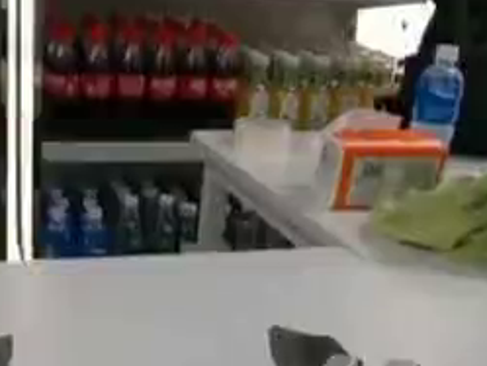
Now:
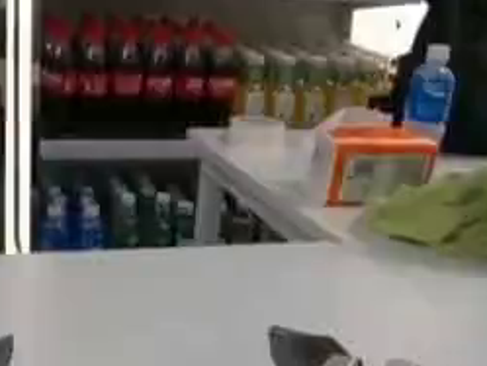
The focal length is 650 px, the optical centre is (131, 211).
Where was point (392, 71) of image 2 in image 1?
[398, 71]
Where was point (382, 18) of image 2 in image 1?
[387, 18]
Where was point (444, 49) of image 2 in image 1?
[452, 50]
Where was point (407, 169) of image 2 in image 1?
[416, 172]
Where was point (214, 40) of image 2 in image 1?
[217, 40]
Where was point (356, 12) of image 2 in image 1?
[361, 12]
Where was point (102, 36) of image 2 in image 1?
[105, 36]
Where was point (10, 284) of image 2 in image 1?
[11, 290]
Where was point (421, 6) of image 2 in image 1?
[427, 6]
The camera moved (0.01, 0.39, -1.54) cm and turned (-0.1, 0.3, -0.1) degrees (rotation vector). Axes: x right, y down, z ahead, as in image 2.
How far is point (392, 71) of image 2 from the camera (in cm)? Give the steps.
Match in image 1: (398, 71)
Lens distortion: small
Without the rotation = (398, 71) rotated by (0.1, -0.3, 0.1) degrees = (394, 71)
Parallax in x = 394 − 392 = 2 px, too small to triangulate
Depth by eye ≈ 151.5 cm
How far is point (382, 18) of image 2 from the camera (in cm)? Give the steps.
Match in image 1: (387, 18)
Lens distortion: small
Without the rotation = (387, 18) rotated by (0.1, -0.3, 0.1) degrees = (384, 18)
Parallax in x = 384 − 382 = 2 px, too small to triangulate
Depth by eye ≈ 165.0 cm
